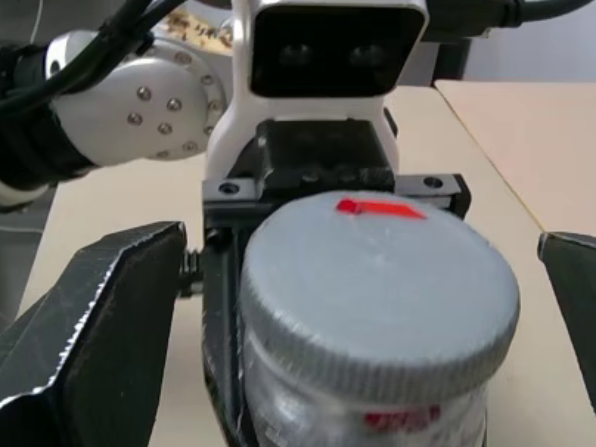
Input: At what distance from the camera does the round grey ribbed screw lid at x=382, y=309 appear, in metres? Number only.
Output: 0.087
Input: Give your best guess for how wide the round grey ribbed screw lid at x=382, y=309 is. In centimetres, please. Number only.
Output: 4.5
